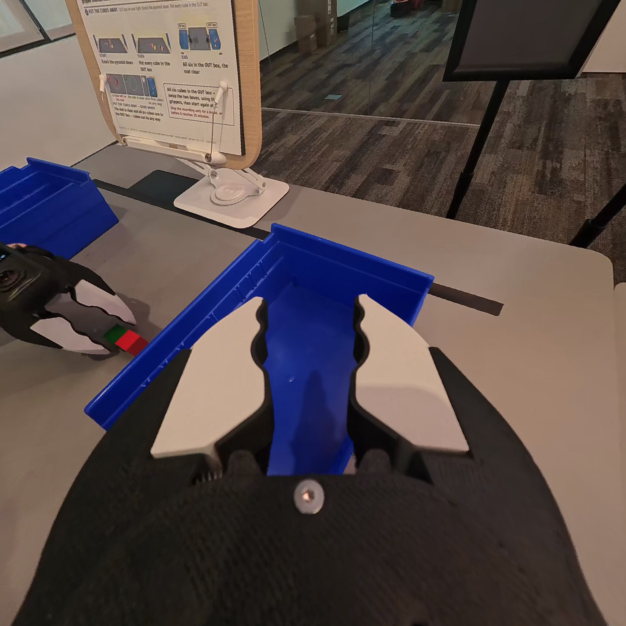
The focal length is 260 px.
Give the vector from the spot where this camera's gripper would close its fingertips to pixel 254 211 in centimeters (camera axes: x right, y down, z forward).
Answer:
(-11.9, -20.1, 38.9)

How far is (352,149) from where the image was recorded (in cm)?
210.5

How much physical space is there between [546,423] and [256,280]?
0.37m

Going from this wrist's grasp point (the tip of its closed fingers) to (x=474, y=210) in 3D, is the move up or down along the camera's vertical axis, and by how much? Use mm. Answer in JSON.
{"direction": "up", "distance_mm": 592}

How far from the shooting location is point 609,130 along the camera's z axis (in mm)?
1863

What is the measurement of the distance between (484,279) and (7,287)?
538mm

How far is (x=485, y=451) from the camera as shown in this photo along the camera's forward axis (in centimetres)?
6.2

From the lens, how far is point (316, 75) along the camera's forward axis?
3296mm

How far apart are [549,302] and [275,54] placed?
5531 mm

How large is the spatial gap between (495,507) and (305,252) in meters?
0.32

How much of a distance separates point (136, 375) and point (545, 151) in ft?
8.62

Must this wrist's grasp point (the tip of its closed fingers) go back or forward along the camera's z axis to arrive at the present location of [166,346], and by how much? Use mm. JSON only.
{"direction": "forward", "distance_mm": 125}

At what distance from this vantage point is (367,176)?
187.0 cm

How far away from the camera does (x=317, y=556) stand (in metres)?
0.04

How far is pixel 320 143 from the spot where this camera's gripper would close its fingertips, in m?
2.53

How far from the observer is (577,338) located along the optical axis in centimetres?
32.3

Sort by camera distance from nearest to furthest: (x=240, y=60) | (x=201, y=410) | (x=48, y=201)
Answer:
(x=201, y=410), (x=240, y=60), (x=48, y=201)

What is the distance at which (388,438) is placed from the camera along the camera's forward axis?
0.07 metres

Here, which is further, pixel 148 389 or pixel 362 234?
pixel 362 234

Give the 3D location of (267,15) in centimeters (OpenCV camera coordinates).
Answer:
(-61.4, -405.1, 357.3)

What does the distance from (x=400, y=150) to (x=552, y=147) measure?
3.321 feet

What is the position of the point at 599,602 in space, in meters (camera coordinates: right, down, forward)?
(0.222, 0.225, 0.204)

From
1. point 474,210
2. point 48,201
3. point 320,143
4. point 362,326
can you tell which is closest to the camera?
point 362,326

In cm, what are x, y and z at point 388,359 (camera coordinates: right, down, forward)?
(2.5, 1.6, 8.8)

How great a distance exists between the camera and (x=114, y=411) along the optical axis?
9.80 inches

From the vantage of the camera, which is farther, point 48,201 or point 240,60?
point 48,201

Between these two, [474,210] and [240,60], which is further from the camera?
[474,210]
